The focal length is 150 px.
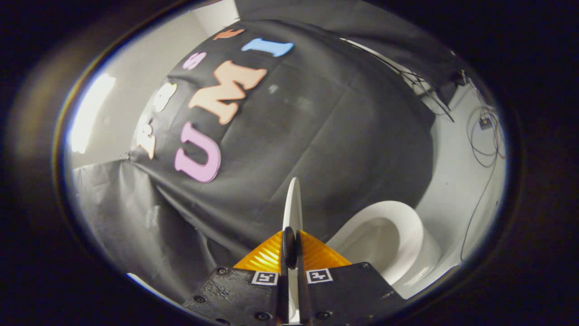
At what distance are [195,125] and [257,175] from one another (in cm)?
46.5

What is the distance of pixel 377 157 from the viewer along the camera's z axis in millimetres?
482

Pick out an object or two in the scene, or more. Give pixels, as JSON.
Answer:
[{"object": "open bowl", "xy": [409, 222]}, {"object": "toilet lid", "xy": [293, 203]}]

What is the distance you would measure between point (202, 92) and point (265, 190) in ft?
2.285

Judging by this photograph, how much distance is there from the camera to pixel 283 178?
0.556m

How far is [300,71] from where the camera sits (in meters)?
0.484

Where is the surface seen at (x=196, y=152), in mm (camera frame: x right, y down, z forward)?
(-502, -83, 628)

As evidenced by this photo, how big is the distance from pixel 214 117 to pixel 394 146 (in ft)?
2.607

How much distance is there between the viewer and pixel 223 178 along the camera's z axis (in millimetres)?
611

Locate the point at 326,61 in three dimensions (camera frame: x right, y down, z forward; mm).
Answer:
(143, -515, 452)

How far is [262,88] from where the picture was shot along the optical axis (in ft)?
1.719

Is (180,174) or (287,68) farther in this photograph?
(180,174)

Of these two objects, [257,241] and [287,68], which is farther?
[257,241]

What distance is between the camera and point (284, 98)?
51.5 centimetres

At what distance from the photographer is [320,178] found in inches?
20.93

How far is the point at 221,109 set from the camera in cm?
56.9

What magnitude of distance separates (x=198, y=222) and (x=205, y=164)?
37.0cm

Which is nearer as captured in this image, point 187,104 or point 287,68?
point 287,68
